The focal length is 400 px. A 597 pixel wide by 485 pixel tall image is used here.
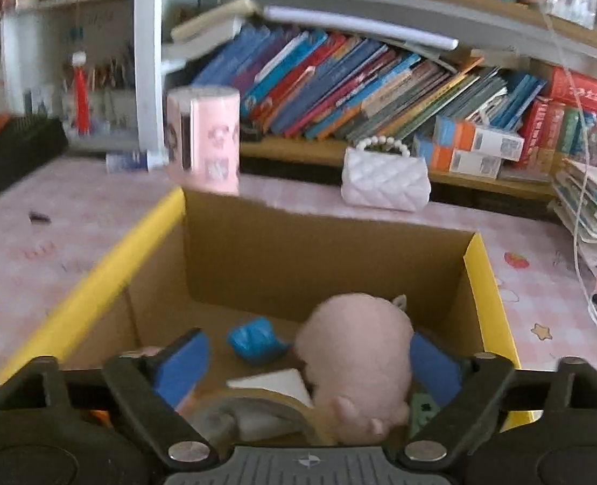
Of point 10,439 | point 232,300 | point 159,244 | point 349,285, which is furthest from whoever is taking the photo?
point 232,300

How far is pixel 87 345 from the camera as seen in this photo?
0.209m

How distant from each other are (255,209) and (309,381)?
13.6 centimetres

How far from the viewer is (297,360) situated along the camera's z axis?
0.320 m

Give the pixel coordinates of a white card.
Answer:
(278, 380)

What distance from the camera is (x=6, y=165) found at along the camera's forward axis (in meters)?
0.554

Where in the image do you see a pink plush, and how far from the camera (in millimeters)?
[353,339], 251 millimeters

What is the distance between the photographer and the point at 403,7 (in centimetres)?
60.4

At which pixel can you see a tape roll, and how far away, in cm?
(240, 412), 22.8 cm

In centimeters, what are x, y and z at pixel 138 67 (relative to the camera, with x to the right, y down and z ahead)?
(-26.2, -28.4, 57.4)

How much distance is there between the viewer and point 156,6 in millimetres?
521

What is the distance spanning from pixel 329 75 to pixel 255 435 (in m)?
0.567

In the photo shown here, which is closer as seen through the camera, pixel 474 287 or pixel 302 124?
pixel 474 287

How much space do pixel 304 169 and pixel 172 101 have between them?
299 millimetres

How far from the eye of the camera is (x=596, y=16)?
42.1 centimetres

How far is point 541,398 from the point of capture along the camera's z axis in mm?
76

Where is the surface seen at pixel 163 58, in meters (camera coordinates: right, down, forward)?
(-0.228, -0.307, 0.598)

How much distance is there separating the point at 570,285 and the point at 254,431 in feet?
1.448

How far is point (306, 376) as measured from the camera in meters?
0.296

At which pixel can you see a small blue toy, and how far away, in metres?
(257,339), 0.294 metres

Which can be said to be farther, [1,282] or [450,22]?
[450,22]
